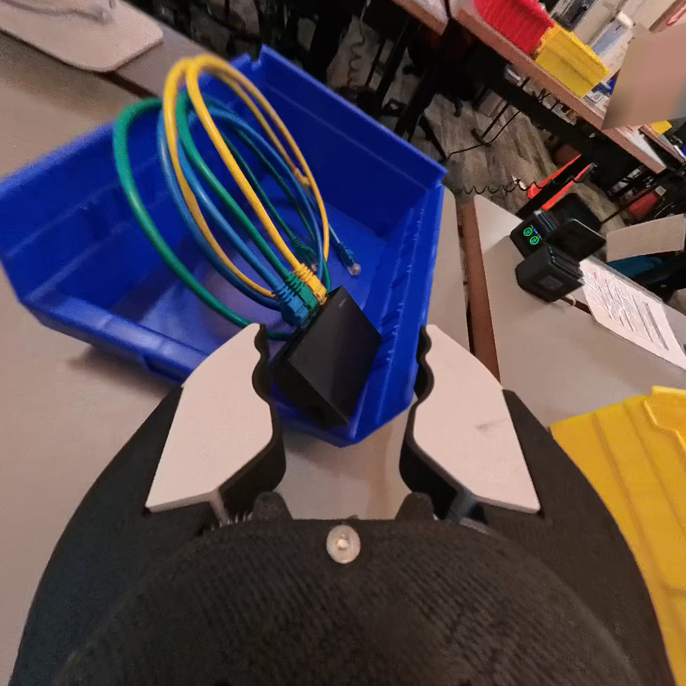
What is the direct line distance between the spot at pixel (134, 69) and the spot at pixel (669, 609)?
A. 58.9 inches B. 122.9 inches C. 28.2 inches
C. 28.2 inches
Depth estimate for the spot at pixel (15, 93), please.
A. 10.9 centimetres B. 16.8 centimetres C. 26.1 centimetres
C. 26.1 centimetres
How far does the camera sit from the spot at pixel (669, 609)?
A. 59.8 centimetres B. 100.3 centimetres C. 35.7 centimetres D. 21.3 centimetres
D. 21.3 centimetres
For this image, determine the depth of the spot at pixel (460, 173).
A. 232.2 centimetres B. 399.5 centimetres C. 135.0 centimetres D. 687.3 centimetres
A. 232.2 centimetres
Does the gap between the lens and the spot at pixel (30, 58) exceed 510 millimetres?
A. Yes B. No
B. No
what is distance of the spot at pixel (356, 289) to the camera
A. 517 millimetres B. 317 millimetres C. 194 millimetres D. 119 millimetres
B. 317 millimetres
